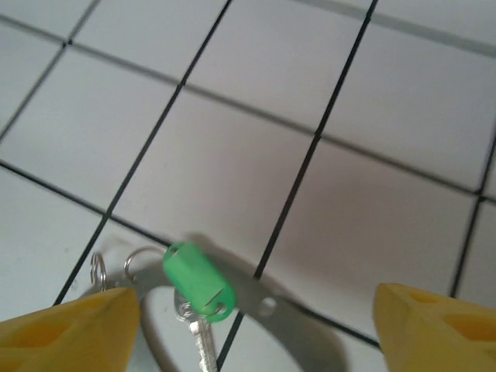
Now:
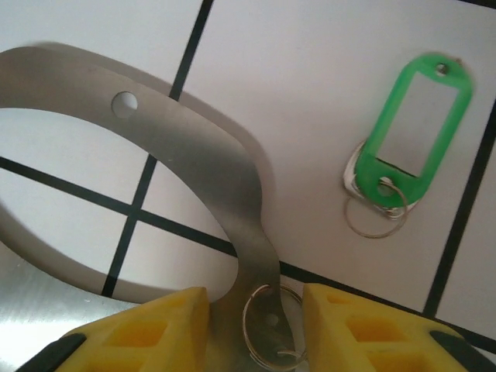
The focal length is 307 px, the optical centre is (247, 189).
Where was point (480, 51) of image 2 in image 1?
[453, 213]
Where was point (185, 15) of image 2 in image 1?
[290, 172]
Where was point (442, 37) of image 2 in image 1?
[433, 202]
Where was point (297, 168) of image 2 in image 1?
[354, 268]
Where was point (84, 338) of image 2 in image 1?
on the gripper
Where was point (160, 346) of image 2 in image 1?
on the gripper
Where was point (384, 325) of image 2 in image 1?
on the gripper
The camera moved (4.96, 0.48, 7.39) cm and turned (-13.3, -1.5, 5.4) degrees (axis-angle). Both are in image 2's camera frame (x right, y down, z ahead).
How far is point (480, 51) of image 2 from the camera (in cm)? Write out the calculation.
In image 1: (453, 213)
Lens distortion: small
Corrected for the turn = (453, 213) rotated by (13.3, 1.5, -5.4) degrees = (466, 120)
Parallax in y = 120 - 51 = 69 px
Pixels from centre = 120 - 189 = -69 px
Depth = (focal length · move down - pixels from centre · move ahead) / parallax = (307 · 0.48 - (-69) · 7.39) / 69 = (147.36 - (-509.91)) / 69 = 657.27 / 69 = 9.5 cm
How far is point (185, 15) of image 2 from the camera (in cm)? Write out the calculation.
In image 1: (290, 172)
Lens distortion: small
Corrected for the turn = (290, 172) rotated by (13.3, 1.5, -5.4) degrees = (295, 93)
Parallax in x = 295 - 185 = 110 px
Pixels from centre = 295 - 247 = 48 px
Depth = (focal length · move right - pixels from centre · move ahead) / parallax = (307 · 4.96 - 48 · 7.39) / 110 = (1522.72 - 354.72) / 110 = 1168 / 110 = 10.6 cm
